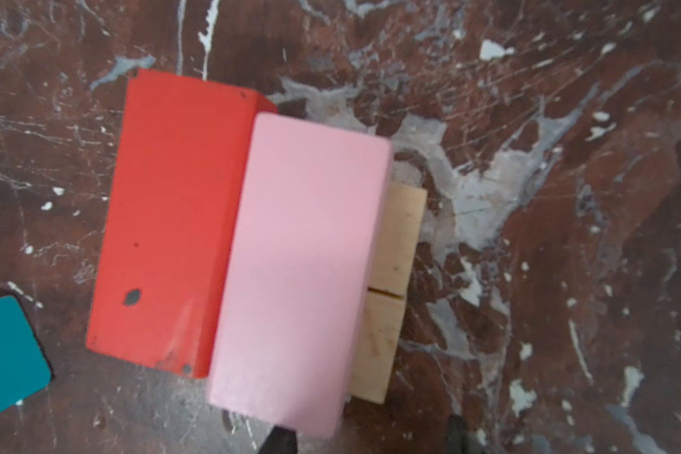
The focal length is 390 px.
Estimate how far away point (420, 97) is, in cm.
10.5
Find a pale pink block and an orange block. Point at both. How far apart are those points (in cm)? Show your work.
Pale pink block: at (317, 169), depth ~ 8.1 cm
Orange block: at (188, 121), depth ~ 8.3 cm
Gap across the image ~ 3.0 cm
Depth gap = 8.3 - 8.1 = 0.2 cm
Distance = sqrt(gap across the image**2 + depth gap**2) = sqrt(3.0**2 + 0.2**2) = 3.0 cm
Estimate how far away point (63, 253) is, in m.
0.120
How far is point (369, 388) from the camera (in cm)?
9.4
